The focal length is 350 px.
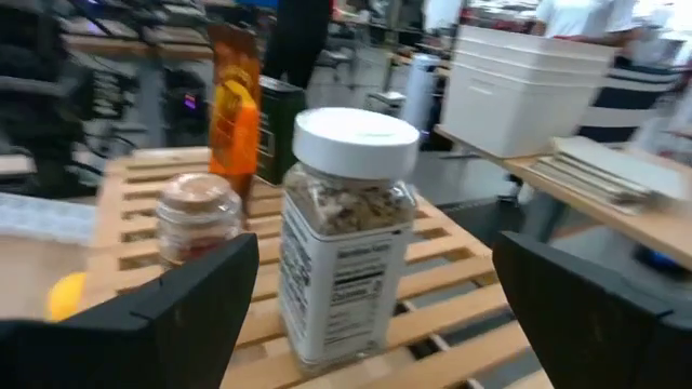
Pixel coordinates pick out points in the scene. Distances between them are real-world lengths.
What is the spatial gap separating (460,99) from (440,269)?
960mm

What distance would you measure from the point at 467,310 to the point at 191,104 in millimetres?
2664

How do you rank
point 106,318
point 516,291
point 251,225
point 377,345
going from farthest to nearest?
point 251,225
point 377,345
point 516,291
point 106,318

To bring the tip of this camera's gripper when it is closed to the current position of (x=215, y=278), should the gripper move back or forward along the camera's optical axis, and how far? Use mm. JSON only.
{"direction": "back", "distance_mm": 29}

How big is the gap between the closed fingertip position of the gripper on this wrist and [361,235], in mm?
14

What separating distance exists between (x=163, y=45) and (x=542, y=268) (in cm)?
210.4

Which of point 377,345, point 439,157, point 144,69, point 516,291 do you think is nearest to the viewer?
point 516,291

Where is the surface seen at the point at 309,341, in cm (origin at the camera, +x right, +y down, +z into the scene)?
(-1.4, 6.0, 13.9)

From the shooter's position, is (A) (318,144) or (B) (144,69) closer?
(A) (318,144)

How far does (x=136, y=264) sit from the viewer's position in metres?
0.197

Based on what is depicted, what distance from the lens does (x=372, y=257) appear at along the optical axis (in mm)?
128

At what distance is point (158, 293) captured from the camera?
6.8 centimetres

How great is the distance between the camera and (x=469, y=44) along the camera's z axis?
101.0cm

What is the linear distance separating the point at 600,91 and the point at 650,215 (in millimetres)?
497

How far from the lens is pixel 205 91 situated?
248.6 cm

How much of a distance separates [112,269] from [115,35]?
207.0cm

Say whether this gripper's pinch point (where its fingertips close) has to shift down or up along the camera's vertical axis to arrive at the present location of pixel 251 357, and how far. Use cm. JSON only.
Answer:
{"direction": "down", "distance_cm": 5.5}

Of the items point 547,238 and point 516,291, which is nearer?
point 516,291

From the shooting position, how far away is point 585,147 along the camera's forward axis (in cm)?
97.6

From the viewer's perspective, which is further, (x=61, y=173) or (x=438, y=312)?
(x=61, y=173)

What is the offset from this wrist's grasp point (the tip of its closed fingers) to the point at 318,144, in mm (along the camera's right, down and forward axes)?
(-19, -34, 3)

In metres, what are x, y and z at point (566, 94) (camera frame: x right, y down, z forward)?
(0.619, -0.272, 0.967)

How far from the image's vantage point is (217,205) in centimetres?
16.9

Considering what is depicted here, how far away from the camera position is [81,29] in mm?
1747

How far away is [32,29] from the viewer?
0.352 metres

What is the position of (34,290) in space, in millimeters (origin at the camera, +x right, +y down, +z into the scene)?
(-336, 106, 375)

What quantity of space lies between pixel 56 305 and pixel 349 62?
16.177 ft
